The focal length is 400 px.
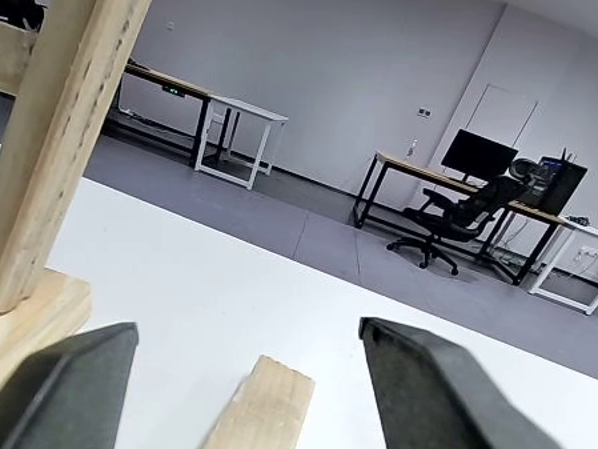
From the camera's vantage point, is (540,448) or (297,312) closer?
(540,448)

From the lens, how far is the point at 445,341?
79mm

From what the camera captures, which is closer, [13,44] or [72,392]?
[72,392]

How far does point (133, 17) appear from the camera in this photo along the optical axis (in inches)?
6.36

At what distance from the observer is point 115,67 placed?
0.164 m

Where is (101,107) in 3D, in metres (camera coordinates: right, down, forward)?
(-0.081, -0.048, 0.168)

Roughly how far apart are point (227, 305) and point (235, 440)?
0.492 feet

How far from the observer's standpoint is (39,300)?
18.8 cm

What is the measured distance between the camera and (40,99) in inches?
5.77

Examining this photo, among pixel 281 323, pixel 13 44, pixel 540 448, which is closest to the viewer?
pixel 540 448

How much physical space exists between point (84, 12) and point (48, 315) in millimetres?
131

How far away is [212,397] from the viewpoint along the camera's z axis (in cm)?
20.4

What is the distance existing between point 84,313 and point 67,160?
0.092 m

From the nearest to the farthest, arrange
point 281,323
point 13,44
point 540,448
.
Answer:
point 540,448 < point 13,44 < point 281,323

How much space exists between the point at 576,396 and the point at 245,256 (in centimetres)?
30.7

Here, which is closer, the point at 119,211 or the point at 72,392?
the point at 72,392

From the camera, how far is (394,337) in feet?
0.275

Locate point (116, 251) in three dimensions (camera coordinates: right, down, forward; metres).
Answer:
(-0.147, 0.021, 0.315)

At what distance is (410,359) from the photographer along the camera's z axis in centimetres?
7.6

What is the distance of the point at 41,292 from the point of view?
19.4 cm

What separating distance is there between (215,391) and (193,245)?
0.177 m

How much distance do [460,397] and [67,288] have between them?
20.6 cm

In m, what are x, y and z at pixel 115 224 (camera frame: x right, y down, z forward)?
(-0.166, 0.000, 0.356)
